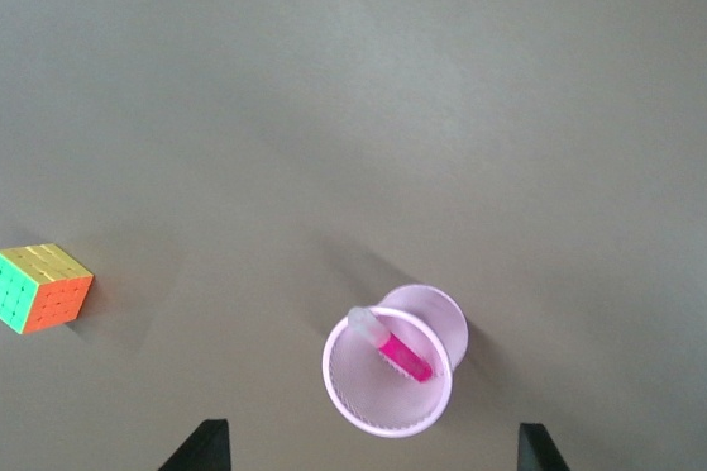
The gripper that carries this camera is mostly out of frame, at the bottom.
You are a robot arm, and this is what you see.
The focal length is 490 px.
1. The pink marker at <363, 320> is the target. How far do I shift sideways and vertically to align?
1.6 cm left, then 1.5 cm up.
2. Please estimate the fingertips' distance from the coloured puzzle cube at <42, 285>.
43.7 cm.
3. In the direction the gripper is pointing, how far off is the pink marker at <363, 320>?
14.8 cm.
